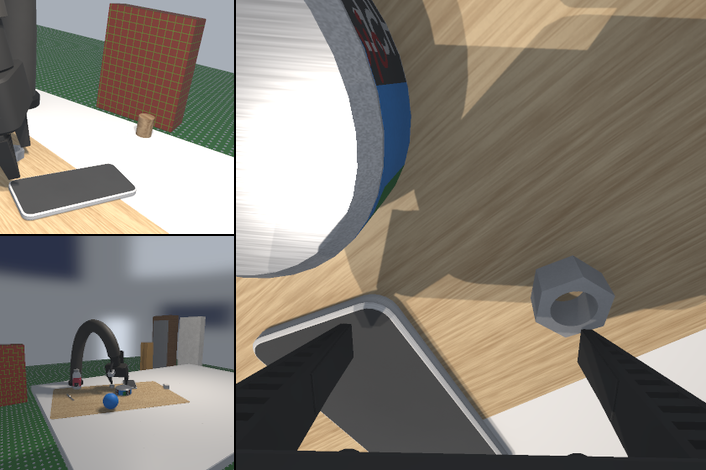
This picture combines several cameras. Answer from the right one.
The estimated depth of the nut located at <573, 309> from the camera is 0.115 metres.
The phone located at <387, 383> is at a depth of 0.140 metres.
The camera sees the spot at pixel <316, 327> at a depth of 0.122 metres.
The camera sees the spot at pixel <541, 433> at a depth of 0.172 metres.
The depth at the spot at pixel <282, 314> is 0.131 metres.
From the look of it, the spot at pixel <568, 295> is 0.119 metres from the camera.
The photo places the spot at pixel <515, 284> at a depth of 0.117 metres.
The spot at pixel <376, 378> lies at roughly 0.138 metres from the camera.
